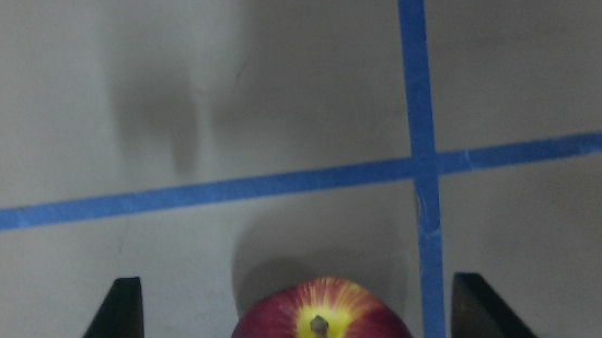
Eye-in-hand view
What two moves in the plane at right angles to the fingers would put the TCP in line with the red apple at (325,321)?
About 1.3 centimeters to the right and 2.4 centimeters down.
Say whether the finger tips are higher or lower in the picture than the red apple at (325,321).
The finger tips are higher in the picture.
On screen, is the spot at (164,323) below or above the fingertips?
In the image, the spot at (164,323) is below the fingertips.
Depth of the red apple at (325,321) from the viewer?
The depth is 18.5 centimeters.
